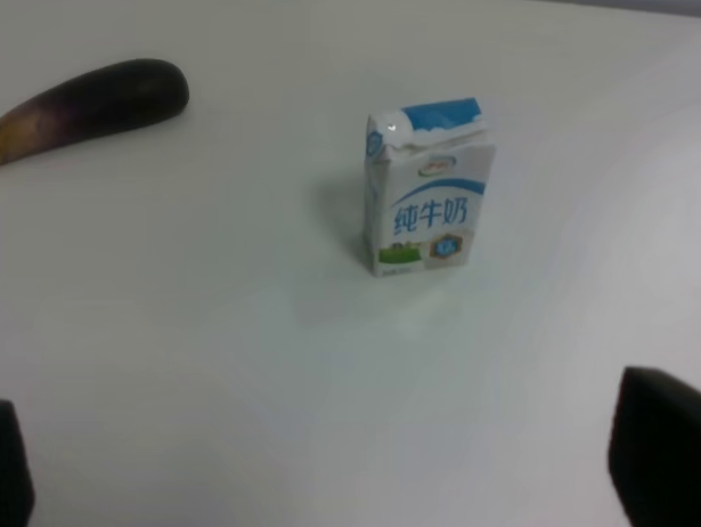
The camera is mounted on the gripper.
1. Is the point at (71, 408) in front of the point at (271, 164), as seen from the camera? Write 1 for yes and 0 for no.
1
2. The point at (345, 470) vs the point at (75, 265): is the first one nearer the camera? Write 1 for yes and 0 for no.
1
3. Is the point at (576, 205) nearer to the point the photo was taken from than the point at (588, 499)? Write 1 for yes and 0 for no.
0
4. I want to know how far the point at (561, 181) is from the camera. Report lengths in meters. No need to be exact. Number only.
0.35
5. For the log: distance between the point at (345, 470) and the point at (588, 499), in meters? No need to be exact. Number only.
0.09
